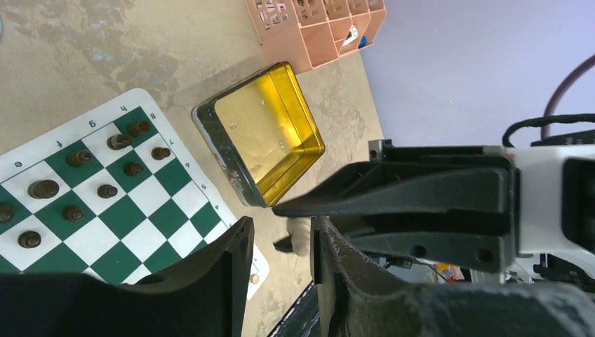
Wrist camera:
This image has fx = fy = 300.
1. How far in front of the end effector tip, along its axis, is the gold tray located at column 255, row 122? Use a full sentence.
For the fingertips to be even with the gold tray, the arm must advance 303 millimeters.
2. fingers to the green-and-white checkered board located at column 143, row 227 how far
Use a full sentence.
Distance from the claw tips to the green-and-white checkered board is estimated at 277 millimeters.
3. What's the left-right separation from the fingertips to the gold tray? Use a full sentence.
Lining my fingers up with the gold tray takes a sideways move of 67 millimeters left.
